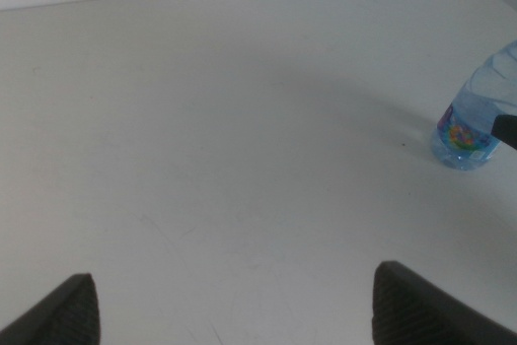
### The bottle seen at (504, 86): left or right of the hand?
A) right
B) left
A

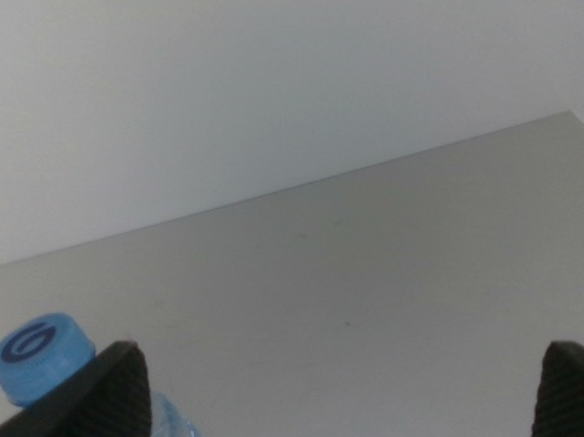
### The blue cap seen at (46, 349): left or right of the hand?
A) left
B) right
A

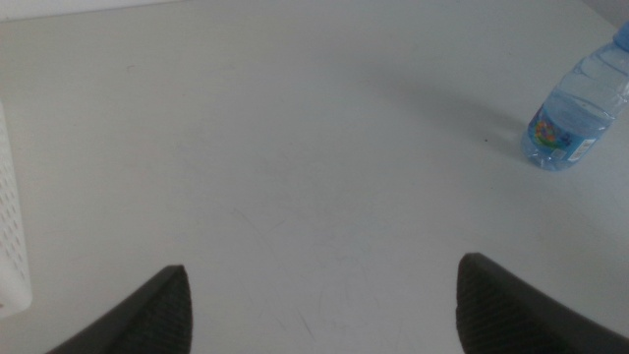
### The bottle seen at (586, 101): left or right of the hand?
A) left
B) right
B

